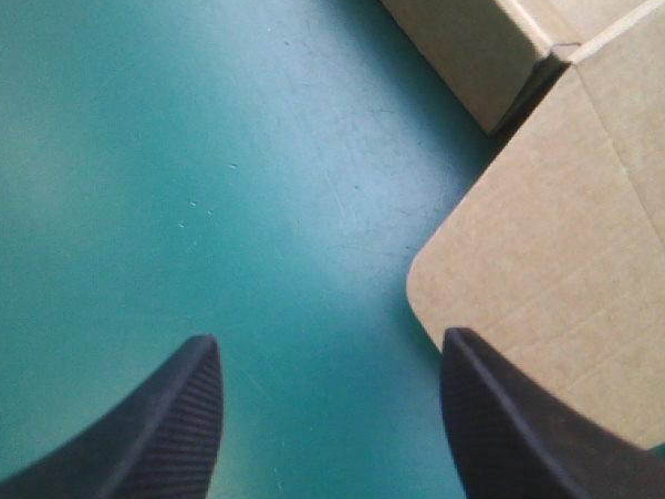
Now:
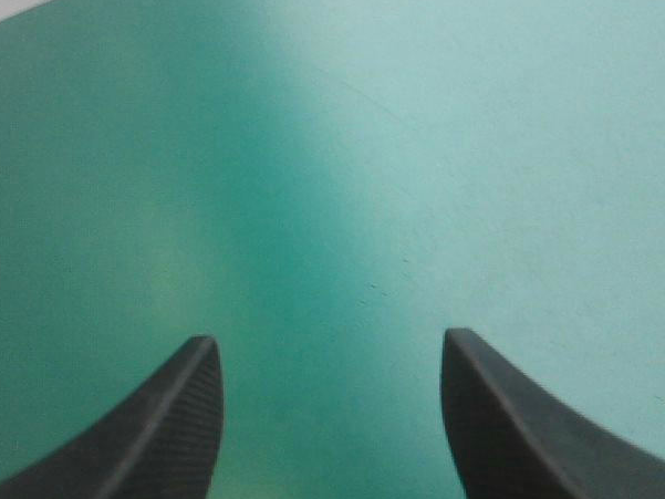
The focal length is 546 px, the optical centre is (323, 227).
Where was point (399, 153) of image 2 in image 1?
[215, 13]
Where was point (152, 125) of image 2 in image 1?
out of view
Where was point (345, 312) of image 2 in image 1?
[164, 240]
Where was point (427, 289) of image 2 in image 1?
[265, 199]
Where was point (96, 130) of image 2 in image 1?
out of view
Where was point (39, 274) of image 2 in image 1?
out of view
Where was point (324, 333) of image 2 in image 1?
[140, 269]
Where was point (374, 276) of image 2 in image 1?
[197, 188]
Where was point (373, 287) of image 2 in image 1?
[197, 203]
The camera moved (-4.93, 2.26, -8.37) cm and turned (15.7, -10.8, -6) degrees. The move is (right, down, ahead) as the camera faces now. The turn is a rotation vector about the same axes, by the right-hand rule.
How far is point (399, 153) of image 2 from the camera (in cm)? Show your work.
Match in image 1: (215, 13)
Lens distortion: small
With the camera's turn undone = (215, 13) rotated by (-15.7, 10.8, 6) degrees = (337, 171)
Parallax in x = 337 - 399 = -62 px
Pixels from centre = 337 - 323 = 14 px
Depth = (focal length · move right - pixels from centre · move ahead) / parallax = (546 · (-4.93) - 14 · (-8.37)) / (-62) = (-2691.78 - (-117.18)) / (-62) = -2574.6 / (-62) = 41.5 cm
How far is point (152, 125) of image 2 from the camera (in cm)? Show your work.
Match in image 1: out of view, so can't triangulate
Depth ≈ 48.3 cm
